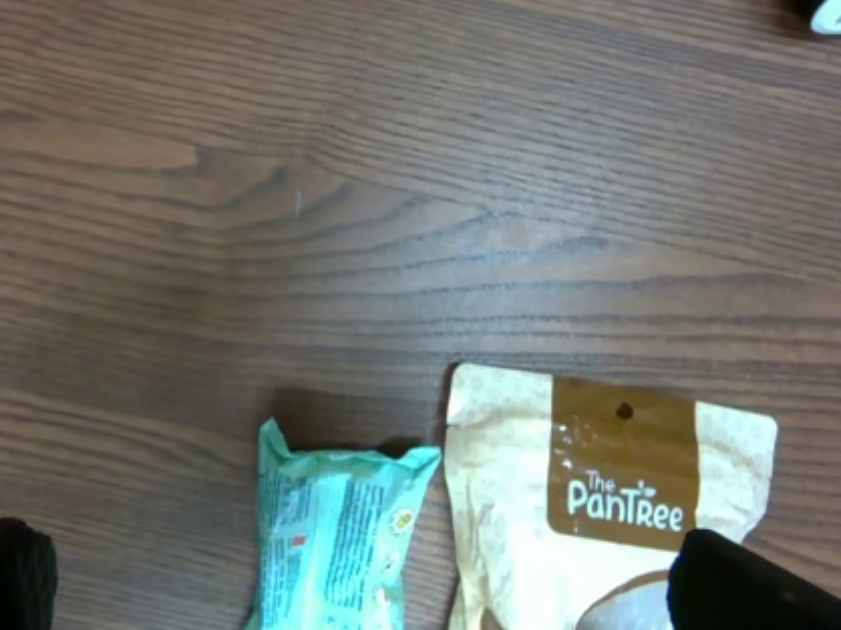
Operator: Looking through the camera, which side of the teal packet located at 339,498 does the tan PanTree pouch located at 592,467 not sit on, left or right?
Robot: left
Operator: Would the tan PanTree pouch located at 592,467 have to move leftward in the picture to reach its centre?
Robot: yes
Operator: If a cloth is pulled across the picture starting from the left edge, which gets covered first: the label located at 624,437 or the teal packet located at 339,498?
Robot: the teal packet
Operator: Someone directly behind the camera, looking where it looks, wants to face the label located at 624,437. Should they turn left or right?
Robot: right
